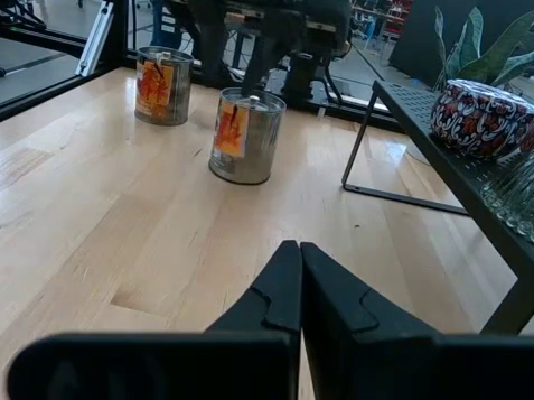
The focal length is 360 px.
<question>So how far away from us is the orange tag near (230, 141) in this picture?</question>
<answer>It's roughly 39.1cm from the lens.</answer>
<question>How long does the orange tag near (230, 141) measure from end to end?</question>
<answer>My estimate is 5.3cm.</answer>
